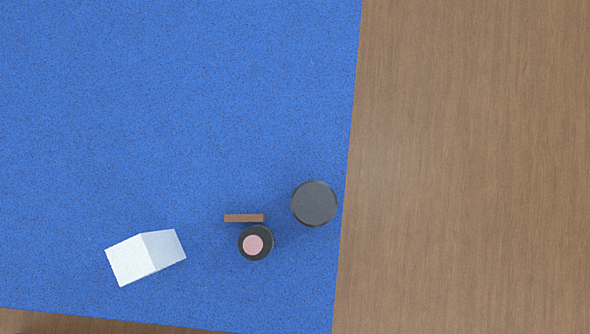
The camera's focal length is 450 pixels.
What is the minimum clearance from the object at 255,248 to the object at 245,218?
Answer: ~0.2 in
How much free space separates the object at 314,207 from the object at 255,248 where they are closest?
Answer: ~1.9 in
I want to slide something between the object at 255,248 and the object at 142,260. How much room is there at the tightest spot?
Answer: ~4.1 in
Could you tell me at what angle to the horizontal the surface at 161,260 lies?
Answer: ~90 deg
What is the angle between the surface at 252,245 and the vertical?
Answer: ~90 deg
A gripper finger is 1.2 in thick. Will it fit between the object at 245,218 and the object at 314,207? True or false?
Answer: true
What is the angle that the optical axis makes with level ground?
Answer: ~84 deg
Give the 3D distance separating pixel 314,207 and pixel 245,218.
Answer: ~5.4 in
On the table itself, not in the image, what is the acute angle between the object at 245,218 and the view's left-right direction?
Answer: ~1 deg
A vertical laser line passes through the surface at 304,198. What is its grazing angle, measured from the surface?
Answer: ~90 deg
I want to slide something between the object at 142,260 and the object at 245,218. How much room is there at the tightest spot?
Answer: ~3.6 in
